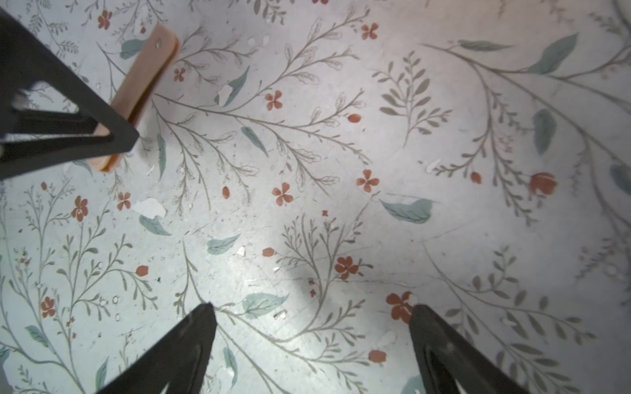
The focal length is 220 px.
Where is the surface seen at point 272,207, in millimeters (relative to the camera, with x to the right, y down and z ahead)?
(-27, 9, 148)

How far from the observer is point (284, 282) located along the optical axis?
141 mm

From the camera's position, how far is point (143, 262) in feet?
0.545

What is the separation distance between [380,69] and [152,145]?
180mm

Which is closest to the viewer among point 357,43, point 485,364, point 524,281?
point 485,364

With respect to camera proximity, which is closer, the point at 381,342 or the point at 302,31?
the point at 381,342

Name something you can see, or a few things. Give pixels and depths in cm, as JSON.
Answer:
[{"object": "mat", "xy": [444, 204], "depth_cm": 12.5}]

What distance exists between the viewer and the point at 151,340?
0.157 m

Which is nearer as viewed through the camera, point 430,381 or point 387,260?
point 430,381

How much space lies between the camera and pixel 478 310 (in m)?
0.116

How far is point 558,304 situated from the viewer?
0.356 ft

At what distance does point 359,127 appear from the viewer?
5.56 inches

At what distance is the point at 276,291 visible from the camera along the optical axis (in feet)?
0.462

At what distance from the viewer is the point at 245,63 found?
0.545ft

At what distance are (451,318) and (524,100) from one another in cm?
11.8

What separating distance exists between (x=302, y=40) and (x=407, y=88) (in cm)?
8.1

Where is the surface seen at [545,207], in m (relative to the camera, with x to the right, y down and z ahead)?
(0.121, 0.007, 0.114)

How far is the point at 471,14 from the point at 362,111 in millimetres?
83
